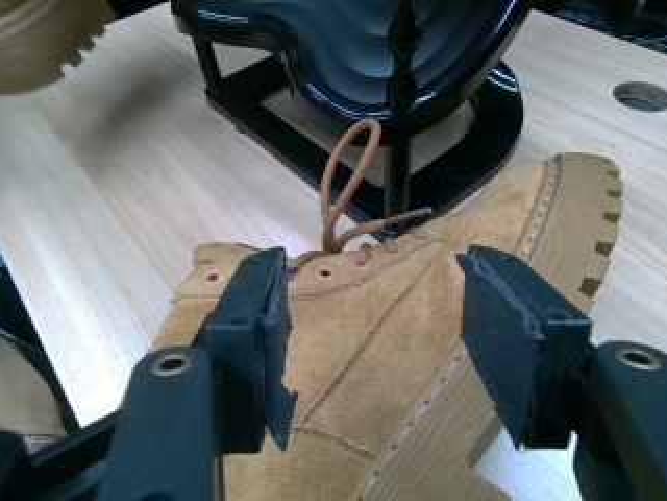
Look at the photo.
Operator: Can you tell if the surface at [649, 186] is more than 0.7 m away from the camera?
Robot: Nope.
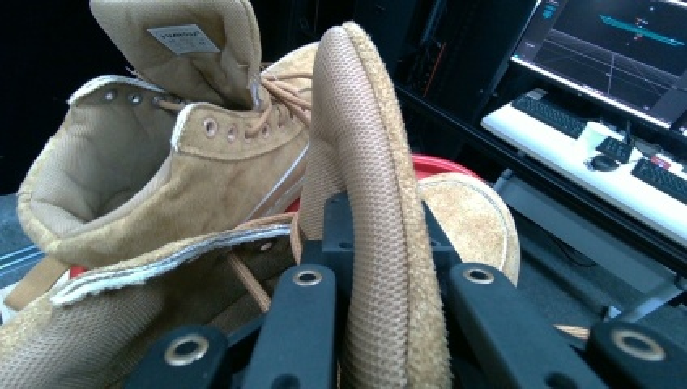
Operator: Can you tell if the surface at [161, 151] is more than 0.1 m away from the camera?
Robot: Yep.
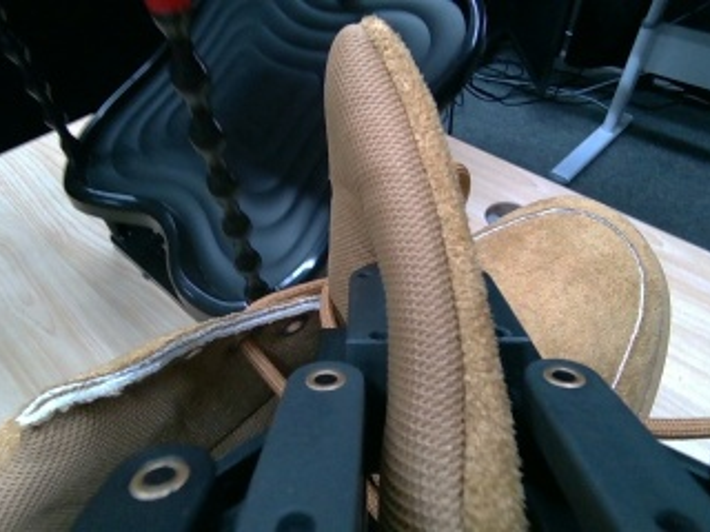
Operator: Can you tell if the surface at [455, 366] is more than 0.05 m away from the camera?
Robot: Yep.
